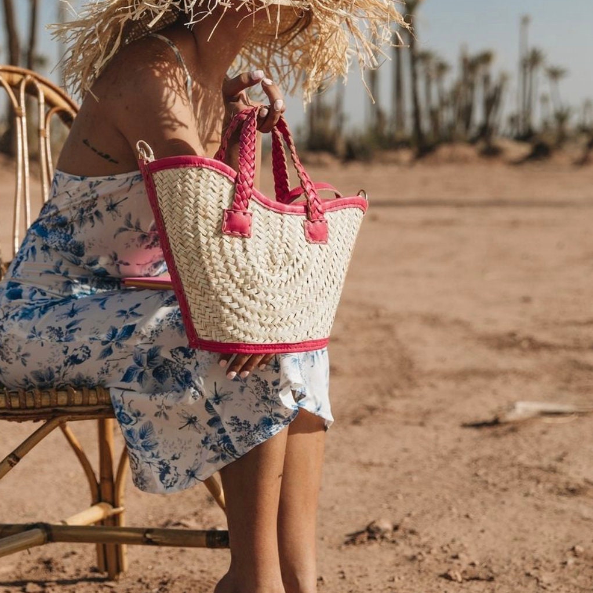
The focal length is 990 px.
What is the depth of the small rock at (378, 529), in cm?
270.3
